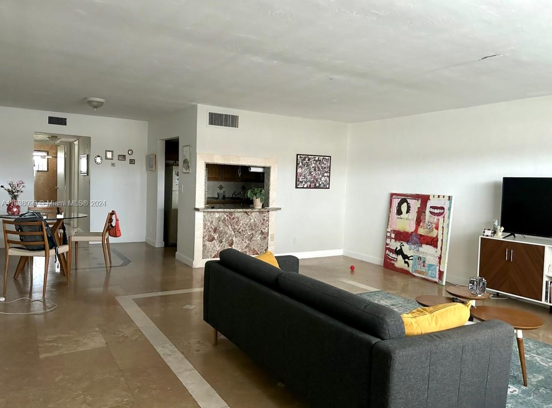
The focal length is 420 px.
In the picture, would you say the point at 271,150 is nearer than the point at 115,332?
No

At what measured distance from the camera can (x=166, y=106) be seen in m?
6.83

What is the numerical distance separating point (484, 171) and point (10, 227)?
7.82 metres

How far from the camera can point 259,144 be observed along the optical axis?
23.5 ft

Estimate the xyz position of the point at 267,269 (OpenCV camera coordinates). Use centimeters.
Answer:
(-6, 46, 295)

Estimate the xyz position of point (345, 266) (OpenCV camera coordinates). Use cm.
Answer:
(119, 107, 718)

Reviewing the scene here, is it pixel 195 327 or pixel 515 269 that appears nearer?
pixel 195 327

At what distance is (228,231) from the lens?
22.7 ft

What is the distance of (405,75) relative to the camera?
14.4 feet

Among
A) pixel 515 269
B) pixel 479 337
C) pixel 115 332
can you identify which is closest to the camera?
pixel 479 337

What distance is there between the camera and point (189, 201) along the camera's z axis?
687 cm

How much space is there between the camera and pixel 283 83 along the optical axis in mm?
4945

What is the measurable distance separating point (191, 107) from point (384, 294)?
4.07 m

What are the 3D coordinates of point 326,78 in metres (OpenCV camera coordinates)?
(0.56, -1.38, 4.66)

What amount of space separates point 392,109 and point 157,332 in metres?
4.66

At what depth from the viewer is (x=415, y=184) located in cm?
684

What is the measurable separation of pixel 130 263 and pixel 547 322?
18.6ft

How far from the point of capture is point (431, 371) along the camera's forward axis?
192 centimetres

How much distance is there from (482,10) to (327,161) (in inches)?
207

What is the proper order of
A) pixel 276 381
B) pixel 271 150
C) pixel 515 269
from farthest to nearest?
pixel 271 150
pixel 515 269
pixel 276 381

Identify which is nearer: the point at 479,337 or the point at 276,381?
the point at 479,337

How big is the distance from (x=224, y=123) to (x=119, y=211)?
134 inches

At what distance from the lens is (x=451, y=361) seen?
1.99 metres
